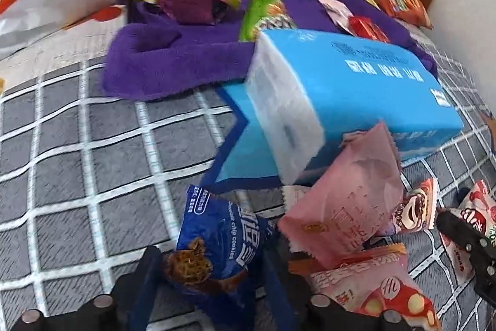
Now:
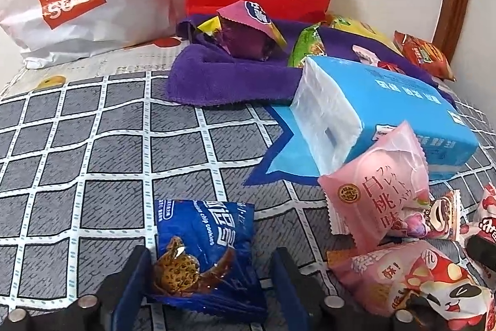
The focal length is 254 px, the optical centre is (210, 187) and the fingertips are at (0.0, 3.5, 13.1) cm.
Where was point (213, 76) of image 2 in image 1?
[148, 68]
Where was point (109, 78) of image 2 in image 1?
[43, 78]
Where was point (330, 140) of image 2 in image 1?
[289, 140]
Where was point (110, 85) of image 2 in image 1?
[45, 87]
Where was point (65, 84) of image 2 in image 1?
[2, 93]
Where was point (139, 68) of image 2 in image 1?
[77, 55]
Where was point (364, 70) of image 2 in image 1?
[331, 45]
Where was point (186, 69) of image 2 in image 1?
[118, 63]
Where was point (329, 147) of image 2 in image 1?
[287, 146]
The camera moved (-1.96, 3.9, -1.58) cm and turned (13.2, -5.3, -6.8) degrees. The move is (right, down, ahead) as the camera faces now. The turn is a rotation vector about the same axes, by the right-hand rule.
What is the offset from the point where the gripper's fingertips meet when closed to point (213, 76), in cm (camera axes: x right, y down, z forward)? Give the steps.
In image 1: (148, 68)
Lens distortion: large, but it has little effect on this depth
Corrected for the turn = (148, 68) rotated by (-13.2, 5.3, 6.8) degrees = (186, 130)
Shift in y = 130 - 76 = 54 px
Pixels from centre = 130 - 187 = -57 px
Depth = (focal length * move down - pixels from centre * move ahead) / shift = (254 * 3.9 - (-57) * (-1.58)) / 54 = (990.6 - 90.06) / 54 = 900.54 / 54 = 16.7 cm
Right of the camera ≈ 0.2 cm
Down from the camera ≈ -7.9 cm
Offset = (right, down, depth) - fingertips = (0.2, -7.9, 16.7) - (0.0, 3.5, 13.1) = (0.2, -11.4, 3.6) cm
Would closing now pinch that exact spot? no
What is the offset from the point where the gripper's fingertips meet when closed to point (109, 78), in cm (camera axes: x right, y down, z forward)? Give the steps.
In image 1: (43, 78)
Lens distortion: too large to triangulate
Depth ≈ 21.7 cm
Right of the camera ≈ -9.9 cm
Down from the camera ≈ -10.7 cm
Offset = (right, down, depth) - fingertips = (-9.9, -10.7, 21.7) - (0.0, 3.5, 13.1) = (-9.9, -14.2, 8.6) cm
Would closing now pinch that exact spot? no
